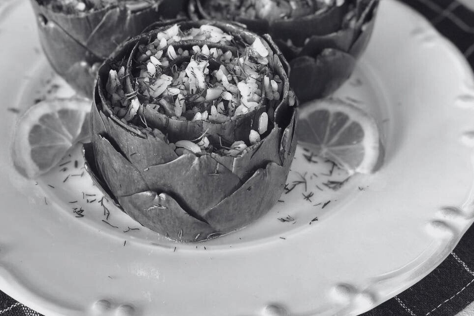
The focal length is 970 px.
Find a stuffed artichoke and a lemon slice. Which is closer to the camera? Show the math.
Stuffed artichoke: at (193, 128), depth: about 40.0 cm
Lemon slice: at (340, 134), depth: about 47.4 cm
Comparison: 40.0 < 47.4
Closer: stuffed artichoke
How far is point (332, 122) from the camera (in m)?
0.478
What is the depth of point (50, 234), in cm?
43.0
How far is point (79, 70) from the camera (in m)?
0.481
